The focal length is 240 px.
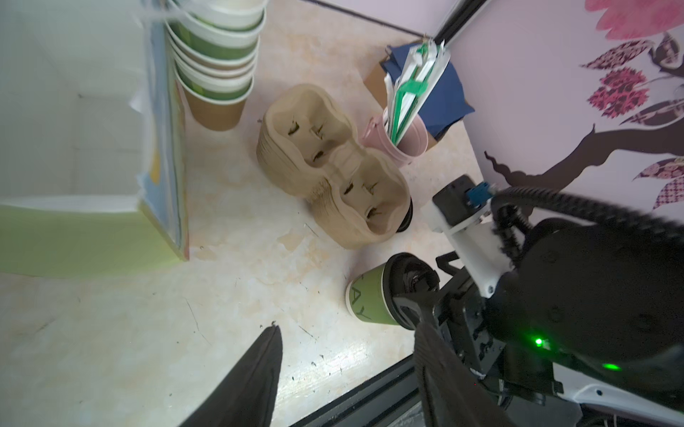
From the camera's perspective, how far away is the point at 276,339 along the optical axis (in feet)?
0.303

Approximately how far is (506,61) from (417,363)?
0.798m

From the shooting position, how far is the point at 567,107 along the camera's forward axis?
1.739 feet

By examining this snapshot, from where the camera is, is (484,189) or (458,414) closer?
(458,414)

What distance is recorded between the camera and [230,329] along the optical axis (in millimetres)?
311

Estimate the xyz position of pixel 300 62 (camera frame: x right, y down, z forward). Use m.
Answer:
(-0.083, -0.281, 0.465)

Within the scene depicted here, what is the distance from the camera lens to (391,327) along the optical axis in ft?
1.350

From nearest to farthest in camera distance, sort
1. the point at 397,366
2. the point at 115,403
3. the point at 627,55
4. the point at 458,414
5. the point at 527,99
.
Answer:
the point at 458,414 → the point at 115,403 → the point at 397,366 → the point at 627,55 → the point at 527,99

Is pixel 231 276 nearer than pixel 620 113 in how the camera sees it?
Yes

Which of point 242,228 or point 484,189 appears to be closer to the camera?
point 484,189

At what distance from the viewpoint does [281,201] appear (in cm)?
38.0

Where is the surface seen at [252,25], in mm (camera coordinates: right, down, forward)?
(-83, -164, 219)

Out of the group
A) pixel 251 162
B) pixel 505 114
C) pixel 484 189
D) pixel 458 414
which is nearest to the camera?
pixel 458 414

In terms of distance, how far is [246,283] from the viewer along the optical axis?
0.331 meters

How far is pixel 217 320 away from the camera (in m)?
0.307

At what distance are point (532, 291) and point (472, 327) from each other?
0.285 feet

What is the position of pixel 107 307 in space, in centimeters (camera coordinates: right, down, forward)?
(-25.2, 9.5, 26.7)

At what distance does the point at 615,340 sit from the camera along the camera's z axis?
0.096 m

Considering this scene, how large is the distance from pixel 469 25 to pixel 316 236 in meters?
0.765

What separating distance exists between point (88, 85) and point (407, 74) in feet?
1.367

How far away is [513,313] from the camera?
0.613ft

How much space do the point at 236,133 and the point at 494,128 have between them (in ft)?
2.236

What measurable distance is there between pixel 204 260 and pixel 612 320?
363 millimetres
